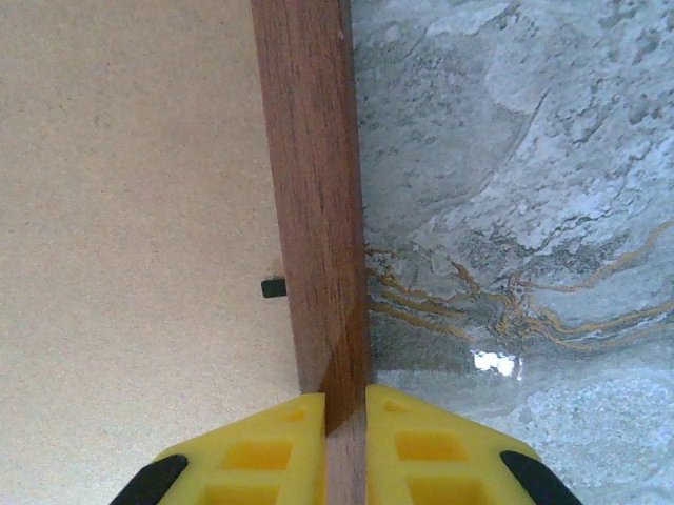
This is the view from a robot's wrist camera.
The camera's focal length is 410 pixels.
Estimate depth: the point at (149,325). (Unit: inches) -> The point at (149,325) has a depth from the camera of 4.3in.
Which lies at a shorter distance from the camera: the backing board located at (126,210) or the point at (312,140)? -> Between the point at (312,140) and the backing board located at (126,210), the nearer to the camera turns out to be the point at (312,140).
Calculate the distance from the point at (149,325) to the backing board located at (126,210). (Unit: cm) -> The direct distance between the point at (149,325) and the backing board located at (126,210) works out to 3.1cm.
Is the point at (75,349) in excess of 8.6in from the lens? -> No.
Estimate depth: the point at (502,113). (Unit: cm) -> From the viewpoint of this photo, the point at (502,113) is 8.1cm away.
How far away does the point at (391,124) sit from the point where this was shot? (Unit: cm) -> From the lens, the point at (391,124) is about 8.5cm away.
